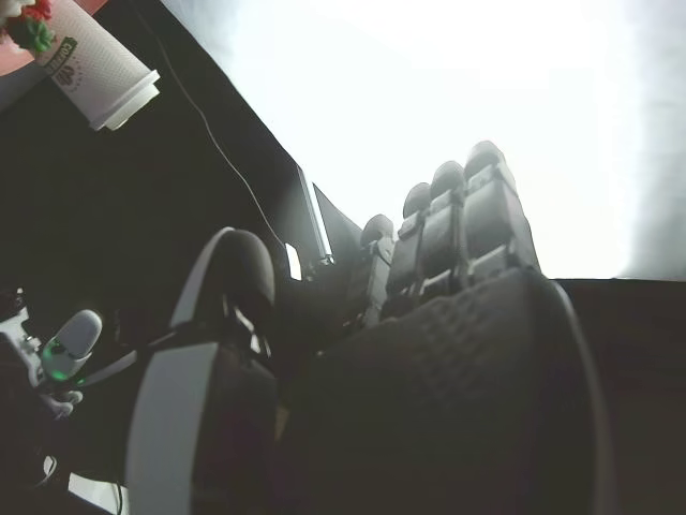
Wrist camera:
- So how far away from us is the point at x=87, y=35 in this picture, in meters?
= 0.333
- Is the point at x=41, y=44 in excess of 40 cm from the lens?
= No
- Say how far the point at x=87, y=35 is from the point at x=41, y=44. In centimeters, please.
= 17.1
